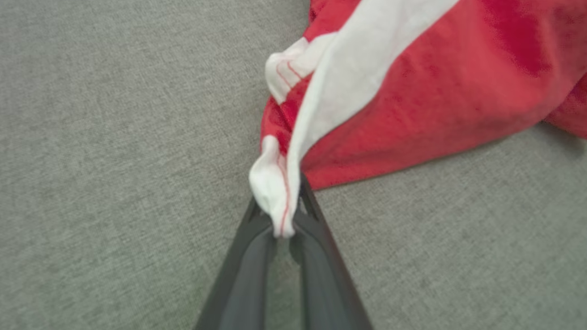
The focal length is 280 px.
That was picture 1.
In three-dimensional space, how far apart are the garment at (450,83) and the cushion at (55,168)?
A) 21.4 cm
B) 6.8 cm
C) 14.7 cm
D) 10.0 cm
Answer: C)
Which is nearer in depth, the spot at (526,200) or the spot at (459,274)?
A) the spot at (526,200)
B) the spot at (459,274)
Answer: B)
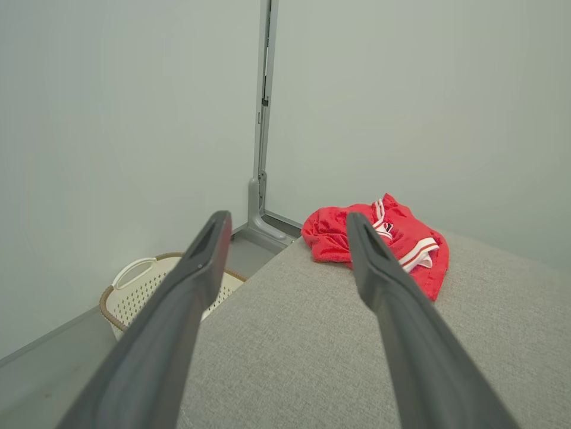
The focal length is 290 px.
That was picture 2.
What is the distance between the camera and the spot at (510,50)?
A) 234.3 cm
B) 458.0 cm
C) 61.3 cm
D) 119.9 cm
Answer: C)
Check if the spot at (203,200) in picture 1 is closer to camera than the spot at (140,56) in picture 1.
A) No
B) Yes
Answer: B)
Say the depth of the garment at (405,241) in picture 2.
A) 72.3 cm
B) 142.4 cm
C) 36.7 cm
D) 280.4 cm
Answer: C)
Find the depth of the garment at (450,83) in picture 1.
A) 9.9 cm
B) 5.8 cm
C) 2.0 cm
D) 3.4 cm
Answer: A)
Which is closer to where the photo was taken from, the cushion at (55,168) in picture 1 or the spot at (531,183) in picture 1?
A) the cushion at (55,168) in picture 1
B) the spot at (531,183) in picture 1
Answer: A)
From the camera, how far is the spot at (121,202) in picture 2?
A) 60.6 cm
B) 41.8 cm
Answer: A)
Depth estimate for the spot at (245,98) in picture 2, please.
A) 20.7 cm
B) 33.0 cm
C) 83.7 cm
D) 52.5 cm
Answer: C)
